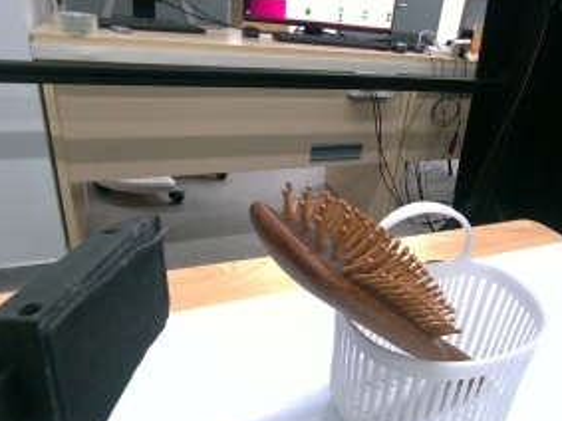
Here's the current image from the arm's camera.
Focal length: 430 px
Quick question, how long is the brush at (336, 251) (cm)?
11.1 cm
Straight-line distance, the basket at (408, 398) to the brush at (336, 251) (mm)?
115 mm
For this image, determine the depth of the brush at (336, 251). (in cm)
18.6 cm
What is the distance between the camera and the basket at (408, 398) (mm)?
243 mm
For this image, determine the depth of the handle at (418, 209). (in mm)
286 mm
